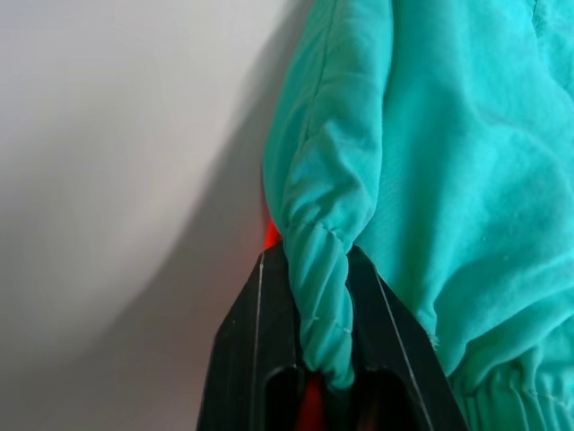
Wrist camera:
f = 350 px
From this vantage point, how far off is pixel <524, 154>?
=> 10.5 cm
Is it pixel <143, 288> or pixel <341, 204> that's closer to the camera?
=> pixel <341, 204>
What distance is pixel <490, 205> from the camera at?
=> 9.8 cm
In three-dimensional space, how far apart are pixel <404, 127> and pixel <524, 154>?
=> 4.1 cm
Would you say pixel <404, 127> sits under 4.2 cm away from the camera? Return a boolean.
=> false
